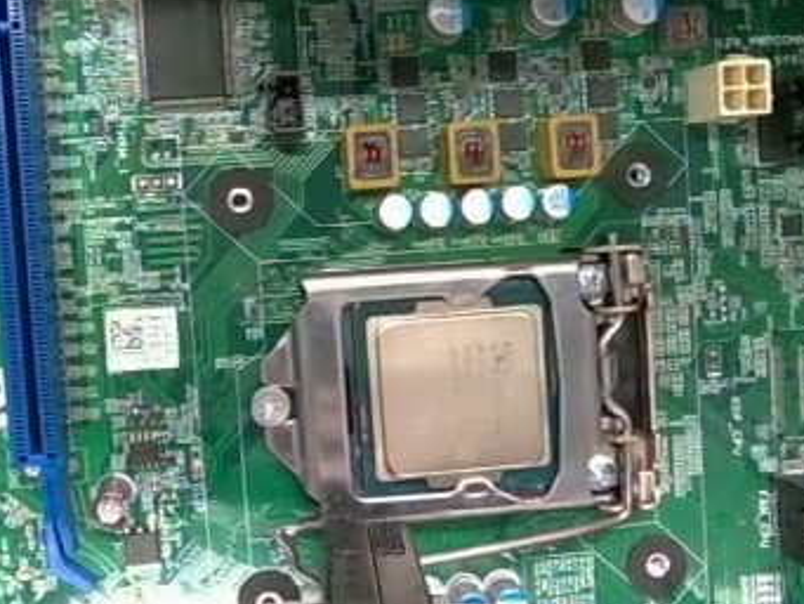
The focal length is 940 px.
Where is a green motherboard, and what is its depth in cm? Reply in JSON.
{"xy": [166, 267], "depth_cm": 17.2}
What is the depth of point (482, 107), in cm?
17.5
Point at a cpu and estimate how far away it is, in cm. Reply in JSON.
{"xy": [460, 397], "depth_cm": 17.1}
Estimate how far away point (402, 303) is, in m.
0.17
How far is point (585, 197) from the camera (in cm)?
17.7
